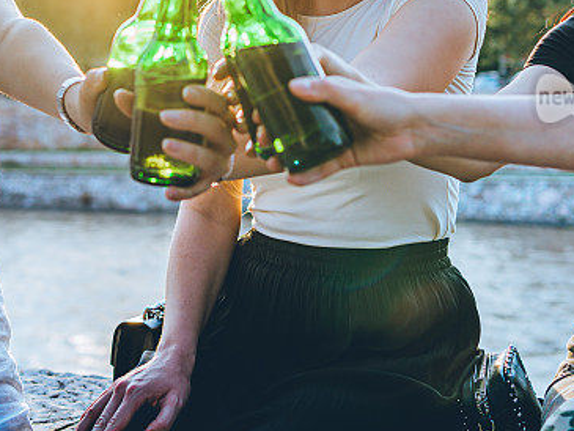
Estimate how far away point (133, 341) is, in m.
2.79
